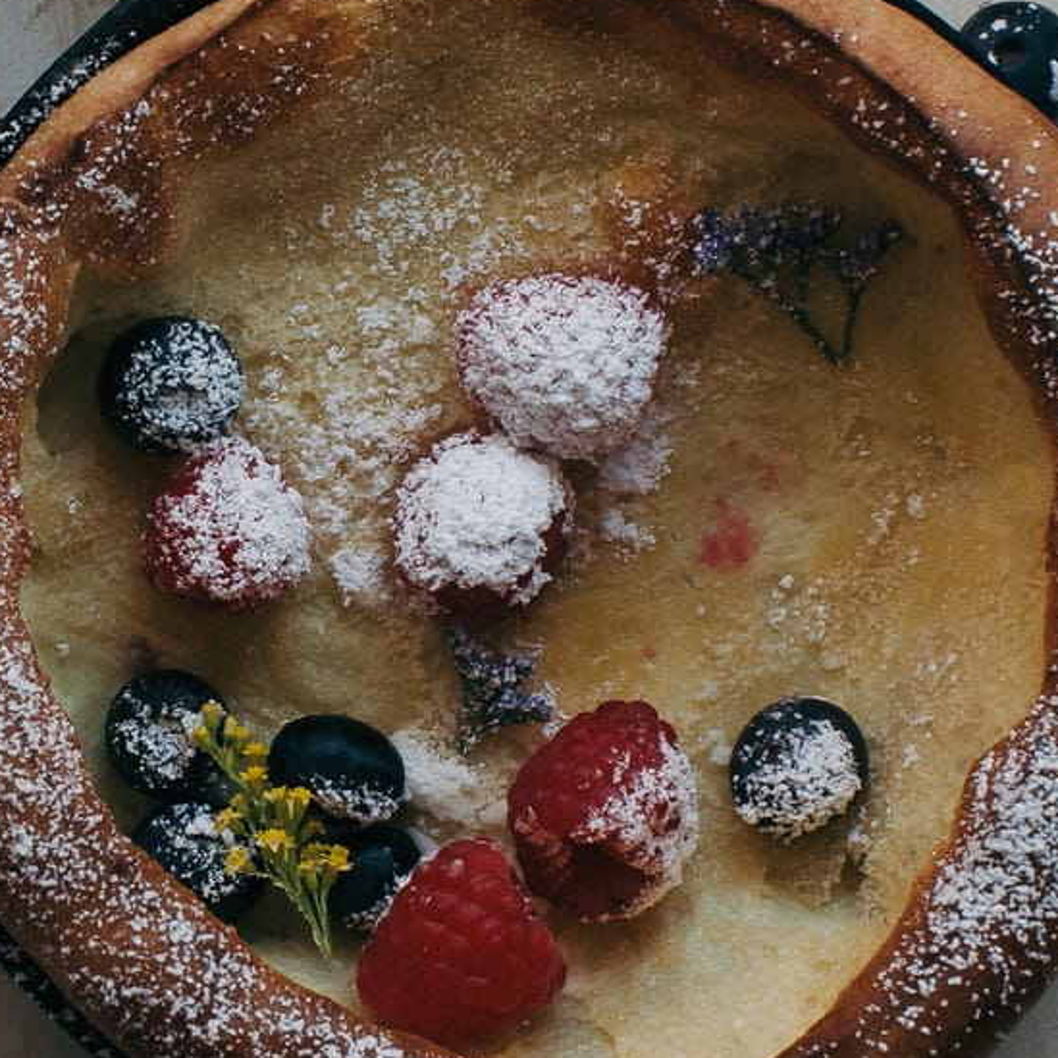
<question>In this image, is the raspberry @ (457, 949) narrower than 4 centimetres?</question>
<answer>yes</answer>
<question>Estimate the camera's range to the third skillet with pancake @ (336, 299). I need it in cm.</question>
<answer>55.5 centimetres</answer>
